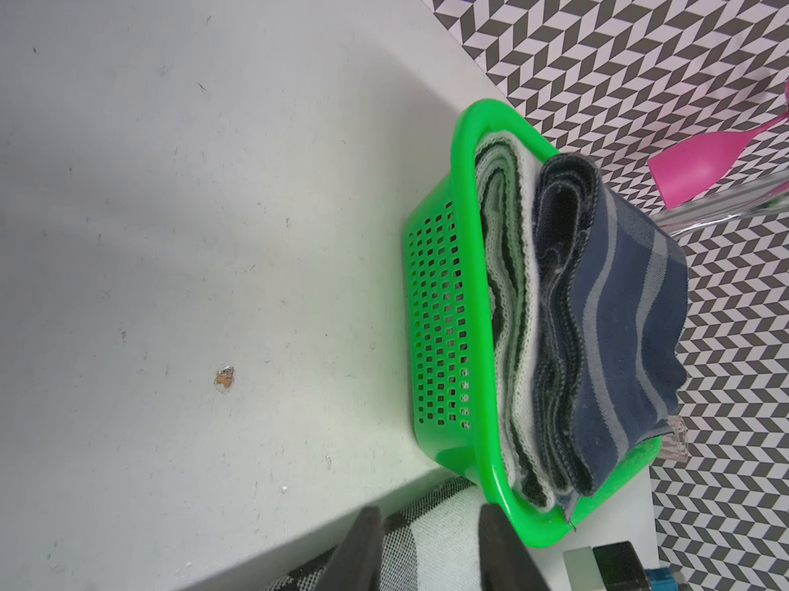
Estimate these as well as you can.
**Question:** What's the lateral misalignment of the green basket at (x=451, y=331) relative to the jaws (inches)? Count right as positive.
**Answer:** 1.3

**Question:** How far forward is the green basket at (x=451, y=331), measured from the fingertips along where the gripper points (inches)?
**Answer:** 4.8

